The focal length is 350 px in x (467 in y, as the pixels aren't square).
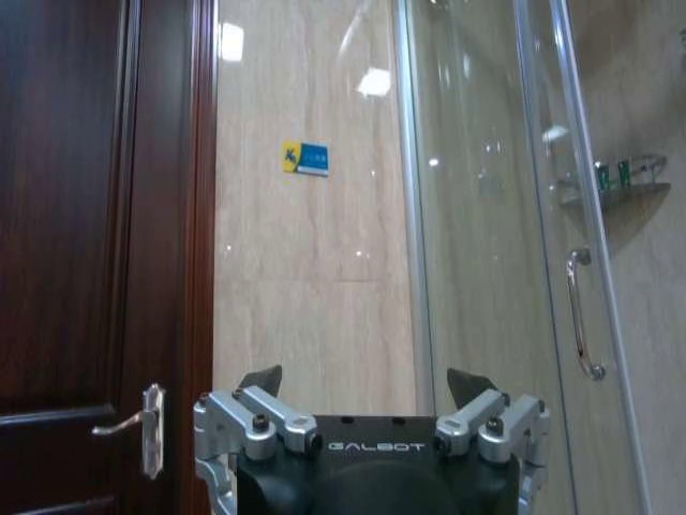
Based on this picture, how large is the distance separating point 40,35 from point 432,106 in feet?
3.308

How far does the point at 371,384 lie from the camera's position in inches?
35.23

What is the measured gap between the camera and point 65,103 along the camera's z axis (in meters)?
0.830

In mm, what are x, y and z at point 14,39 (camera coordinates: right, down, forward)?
(-790, -393, 812)

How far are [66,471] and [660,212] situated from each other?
5.630ft

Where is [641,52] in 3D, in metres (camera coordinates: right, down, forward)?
(1.005, -0.545, 1.199)

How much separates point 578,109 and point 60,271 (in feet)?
3.544

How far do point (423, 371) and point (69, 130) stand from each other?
0.996 metres

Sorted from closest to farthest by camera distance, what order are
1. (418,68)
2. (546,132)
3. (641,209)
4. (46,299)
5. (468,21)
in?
(546,132), (46,299), (468,21), (418,68), (641,209)

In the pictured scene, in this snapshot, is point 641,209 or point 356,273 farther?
point 641,209

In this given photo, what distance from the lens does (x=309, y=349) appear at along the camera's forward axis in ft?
2.817

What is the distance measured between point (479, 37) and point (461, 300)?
50.3 centimetres

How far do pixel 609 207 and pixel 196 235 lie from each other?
1.368 meters

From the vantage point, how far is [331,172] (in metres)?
0.939

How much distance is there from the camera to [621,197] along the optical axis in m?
1.218

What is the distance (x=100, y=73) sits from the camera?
2.831 ft

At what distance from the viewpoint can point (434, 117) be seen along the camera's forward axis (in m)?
1.015

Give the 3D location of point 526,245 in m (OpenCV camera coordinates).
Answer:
(0.372, -0.028, 0.732)

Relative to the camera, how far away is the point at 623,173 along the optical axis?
1.206 metres

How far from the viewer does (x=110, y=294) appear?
806 mm

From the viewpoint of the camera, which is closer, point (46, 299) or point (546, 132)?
point (546, 132)

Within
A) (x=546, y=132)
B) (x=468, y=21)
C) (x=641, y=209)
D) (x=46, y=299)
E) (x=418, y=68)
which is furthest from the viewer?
(x=641, y=209)
